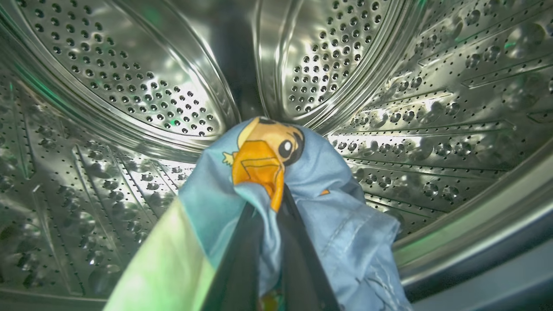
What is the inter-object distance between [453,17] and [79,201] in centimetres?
45.9

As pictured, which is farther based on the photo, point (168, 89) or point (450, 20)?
point (168, 89)

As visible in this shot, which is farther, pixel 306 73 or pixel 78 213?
pixel 306 73

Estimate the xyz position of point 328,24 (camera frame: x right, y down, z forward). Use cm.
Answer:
(7.4, -17.2, 28.6)

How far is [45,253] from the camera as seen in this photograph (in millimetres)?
178

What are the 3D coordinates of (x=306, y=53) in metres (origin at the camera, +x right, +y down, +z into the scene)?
(0.047, -0.139, 0.306)

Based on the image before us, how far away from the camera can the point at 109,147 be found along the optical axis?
0.306 meters

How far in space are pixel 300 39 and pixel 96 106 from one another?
0.315 m

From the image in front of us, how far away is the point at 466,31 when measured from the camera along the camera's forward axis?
0.681ft

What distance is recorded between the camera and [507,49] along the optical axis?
17.3 centimetres

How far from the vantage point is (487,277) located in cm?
8.9

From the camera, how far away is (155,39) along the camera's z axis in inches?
10.39

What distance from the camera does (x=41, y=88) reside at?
26.5 cm

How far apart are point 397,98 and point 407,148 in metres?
0.077

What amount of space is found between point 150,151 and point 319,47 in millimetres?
310

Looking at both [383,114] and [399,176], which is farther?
[383,114]

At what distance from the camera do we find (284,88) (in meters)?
0.328

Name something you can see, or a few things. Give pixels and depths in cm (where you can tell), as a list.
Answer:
- perforated steel drum (129, 86): 30.5 cm
- light-blue clothes (332, 203)
